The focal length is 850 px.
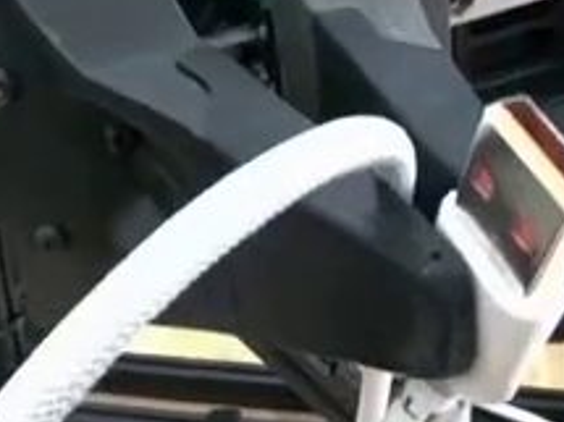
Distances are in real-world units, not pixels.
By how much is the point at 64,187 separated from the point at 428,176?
2.21 inches

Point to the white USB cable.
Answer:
(203, 255)

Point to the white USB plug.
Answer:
[523, 213]

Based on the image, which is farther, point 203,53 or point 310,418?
point 310,418

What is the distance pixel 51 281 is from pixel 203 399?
1.247 ft

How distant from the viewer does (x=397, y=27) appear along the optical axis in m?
0.110

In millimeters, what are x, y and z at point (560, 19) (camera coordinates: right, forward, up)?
(58, 184, 40)

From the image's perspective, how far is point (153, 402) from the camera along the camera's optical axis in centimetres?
49.3

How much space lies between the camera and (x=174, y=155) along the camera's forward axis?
0.334 feet

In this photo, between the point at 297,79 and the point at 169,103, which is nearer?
the point at 169,103

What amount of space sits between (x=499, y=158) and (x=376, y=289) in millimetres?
19

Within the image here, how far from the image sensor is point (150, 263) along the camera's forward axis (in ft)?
0.251

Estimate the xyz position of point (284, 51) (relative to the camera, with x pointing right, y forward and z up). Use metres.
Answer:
(0.000, 0.125, 0.023)

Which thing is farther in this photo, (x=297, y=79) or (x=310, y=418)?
(x=310, y=418)

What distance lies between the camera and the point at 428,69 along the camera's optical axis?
0.335ft

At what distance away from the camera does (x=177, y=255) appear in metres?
0.077

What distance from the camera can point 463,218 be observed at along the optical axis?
0.079m

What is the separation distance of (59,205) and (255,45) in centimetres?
4.2

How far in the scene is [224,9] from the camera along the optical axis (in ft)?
0.485
